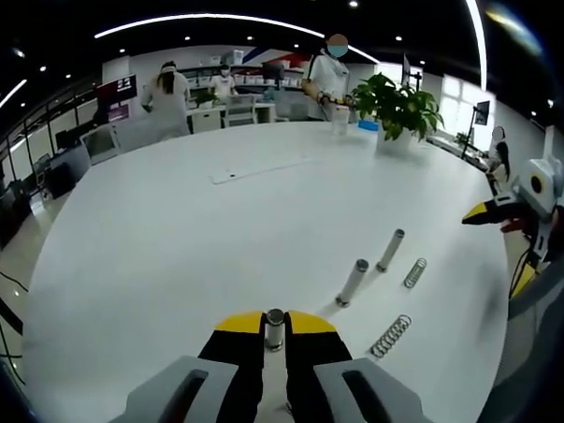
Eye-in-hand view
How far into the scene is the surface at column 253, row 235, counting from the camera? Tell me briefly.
Roughly 10.3 in.

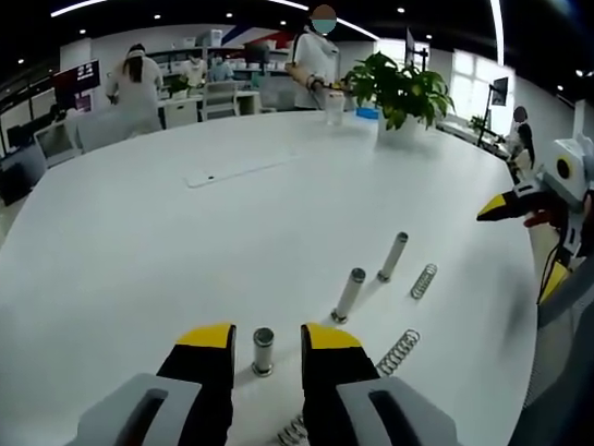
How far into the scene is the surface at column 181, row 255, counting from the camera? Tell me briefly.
Roughly 9.3 in.

